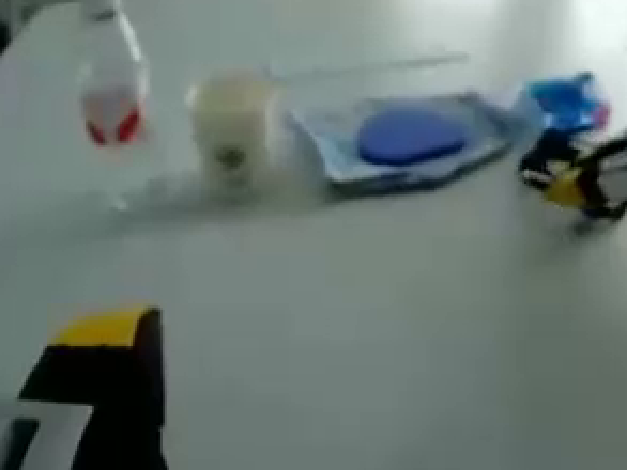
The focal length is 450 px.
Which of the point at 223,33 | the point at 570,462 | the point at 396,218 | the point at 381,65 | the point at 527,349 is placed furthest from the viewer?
the point at 223,33

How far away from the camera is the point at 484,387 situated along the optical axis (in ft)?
0.754

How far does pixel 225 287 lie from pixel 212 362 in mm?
57

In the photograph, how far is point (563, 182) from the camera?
0.977ft

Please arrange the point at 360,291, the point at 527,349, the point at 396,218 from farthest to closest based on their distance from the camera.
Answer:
1. the point at 396,218
2. the point at 360,291
3. the point at 527,349

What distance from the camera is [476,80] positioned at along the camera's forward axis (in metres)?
0.521

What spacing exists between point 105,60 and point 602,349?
365 mm

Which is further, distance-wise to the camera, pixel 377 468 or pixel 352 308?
pixel 352 308

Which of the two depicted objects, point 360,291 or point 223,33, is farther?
point 223,33

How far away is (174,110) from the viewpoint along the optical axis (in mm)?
464

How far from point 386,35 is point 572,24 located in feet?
1.461

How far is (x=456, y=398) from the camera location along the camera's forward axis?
8.95 inches

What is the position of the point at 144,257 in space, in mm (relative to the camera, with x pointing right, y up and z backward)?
(-120, -21, -309)

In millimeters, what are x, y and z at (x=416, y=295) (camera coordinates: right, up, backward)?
(63, -40, -283)

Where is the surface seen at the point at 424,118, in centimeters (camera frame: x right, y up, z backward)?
(10.7, 11.2, -41.8)

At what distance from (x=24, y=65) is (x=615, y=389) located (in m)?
0.803

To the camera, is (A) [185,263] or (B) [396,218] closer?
(A) [185,263]

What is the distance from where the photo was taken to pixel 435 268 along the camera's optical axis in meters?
0.299

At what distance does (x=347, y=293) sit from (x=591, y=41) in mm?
730

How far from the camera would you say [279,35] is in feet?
2.100

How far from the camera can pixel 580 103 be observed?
1.408 feet

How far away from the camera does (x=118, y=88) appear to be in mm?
276

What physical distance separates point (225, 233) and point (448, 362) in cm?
17.6
